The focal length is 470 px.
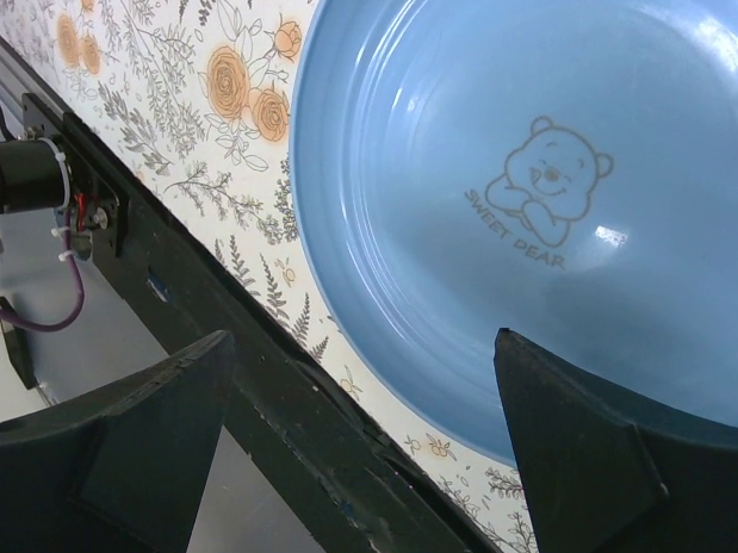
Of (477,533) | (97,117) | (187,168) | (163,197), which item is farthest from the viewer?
(97,117)

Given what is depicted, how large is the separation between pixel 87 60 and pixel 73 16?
0.110ft

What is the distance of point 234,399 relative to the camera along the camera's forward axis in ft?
1.181

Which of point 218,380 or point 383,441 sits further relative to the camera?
point 383,441

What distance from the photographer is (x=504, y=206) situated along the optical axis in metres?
0.166

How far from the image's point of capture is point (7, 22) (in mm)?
453

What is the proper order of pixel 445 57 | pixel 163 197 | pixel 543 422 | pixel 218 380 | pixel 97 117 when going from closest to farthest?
pixel 543 422, pixel 218 380, pixel 445 57, pixel 163 197, pixel 97 117

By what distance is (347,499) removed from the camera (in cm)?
30.5

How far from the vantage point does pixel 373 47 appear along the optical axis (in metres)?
0.180

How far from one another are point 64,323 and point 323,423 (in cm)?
45.2

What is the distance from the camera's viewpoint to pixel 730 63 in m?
0.120

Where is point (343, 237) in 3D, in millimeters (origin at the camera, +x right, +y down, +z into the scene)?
(-11, -17, 208)

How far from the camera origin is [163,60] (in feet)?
0.999

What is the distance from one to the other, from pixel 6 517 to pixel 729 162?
165mm

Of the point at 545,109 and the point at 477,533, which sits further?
the point at 477,533

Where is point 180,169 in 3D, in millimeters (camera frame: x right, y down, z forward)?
(-131, -74, 326)

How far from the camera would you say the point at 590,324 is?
157 millimetres

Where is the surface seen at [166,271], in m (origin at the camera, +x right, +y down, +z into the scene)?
(-0.166, -0.004, 0.384)

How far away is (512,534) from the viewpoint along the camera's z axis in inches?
8.85

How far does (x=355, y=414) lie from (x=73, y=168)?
34.5 cm

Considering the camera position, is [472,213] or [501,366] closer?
[501,366]

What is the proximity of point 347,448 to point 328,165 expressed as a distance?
0.597 feet

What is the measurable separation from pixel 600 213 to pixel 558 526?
94 millimetres
